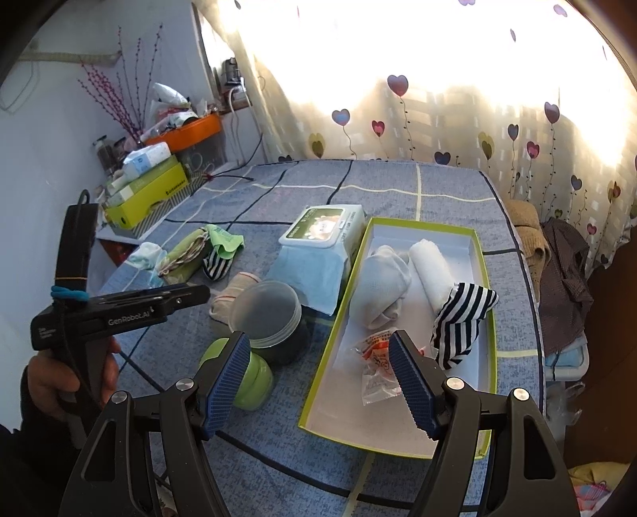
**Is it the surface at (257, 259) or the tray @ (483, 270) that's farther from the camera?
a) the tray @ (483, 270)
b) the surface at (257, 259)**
b)

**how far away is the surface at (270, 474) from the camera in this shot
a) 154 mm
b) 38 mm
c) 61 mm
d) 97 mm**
a)

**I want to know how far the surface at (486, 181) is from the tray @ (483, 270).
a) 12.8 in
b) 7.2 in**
a)

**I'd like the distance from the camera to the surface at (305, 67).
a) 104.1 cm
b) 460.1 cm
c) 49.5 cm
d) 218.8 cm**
c)

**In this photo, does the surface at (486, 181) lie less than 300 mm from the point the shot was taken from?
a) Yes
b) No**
b)

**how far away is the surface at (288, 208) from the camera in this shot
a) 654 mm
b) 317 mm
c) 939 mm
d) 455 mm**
d)

